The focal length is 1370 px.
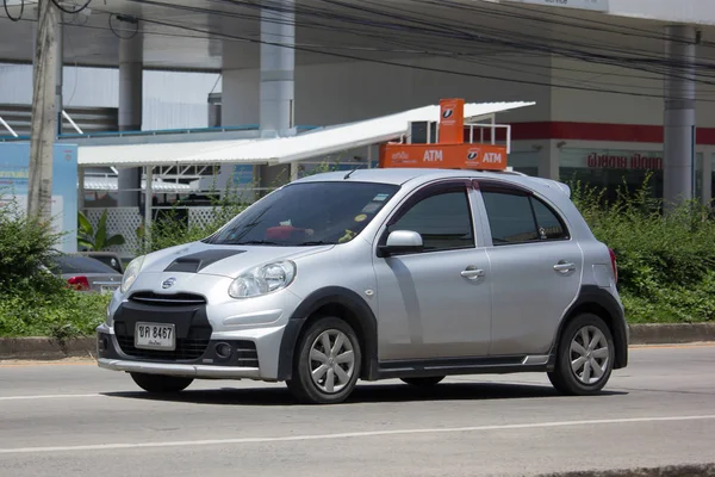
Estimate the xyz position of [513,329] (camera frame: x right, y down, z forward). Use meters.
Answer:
(1.17, 0.69, 10.30)

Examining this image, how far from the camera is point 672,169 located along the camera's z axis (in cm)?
4225

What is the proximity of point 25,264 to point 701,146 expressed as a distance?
4056 centimetres

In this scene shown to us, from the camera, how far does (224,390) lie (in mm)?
10547

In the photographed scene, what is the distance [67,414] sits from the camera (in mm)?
8844

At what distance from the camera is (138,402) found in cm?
942

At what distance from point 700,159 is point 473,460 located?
46.6 m

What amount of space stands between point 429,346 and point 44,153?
31.4ft

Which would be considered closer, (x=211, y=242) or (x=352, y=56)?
(x=211, y=242)

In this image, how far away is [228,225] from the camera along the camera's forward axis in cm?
1041

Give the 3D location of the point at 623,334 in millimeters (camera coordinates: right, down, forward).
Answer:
(2163, 779, 11102)

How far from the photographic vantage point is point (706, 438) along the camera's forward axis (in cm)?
835

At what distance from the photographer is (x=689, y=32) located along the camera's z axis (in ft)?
138

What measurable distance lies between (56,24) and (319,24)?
22.6m

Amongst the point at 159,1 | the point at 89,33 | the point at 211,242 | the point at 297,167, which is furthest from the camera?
the point at 89,33

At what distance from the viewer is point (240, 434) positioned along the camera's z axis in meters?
7.81

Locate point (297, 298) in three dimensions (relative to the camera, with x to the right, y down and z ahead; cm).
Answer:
(-40, 40, 908)

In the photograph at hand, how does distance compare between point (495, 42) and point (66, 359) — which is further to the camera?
point (495, 42)

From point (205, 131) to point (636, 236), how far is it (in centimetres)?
2180

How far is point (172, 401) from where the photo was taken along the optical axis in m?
9.48

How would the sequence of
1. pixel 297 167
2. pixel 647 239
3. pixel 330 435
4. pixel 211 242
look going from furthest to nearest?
pixel 297 167
pixel 647 239
pixel 211 242
pixel 330 435

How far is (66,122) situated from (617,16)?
2861 centimetres

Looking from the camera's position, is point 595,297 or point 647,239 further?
point 647,239
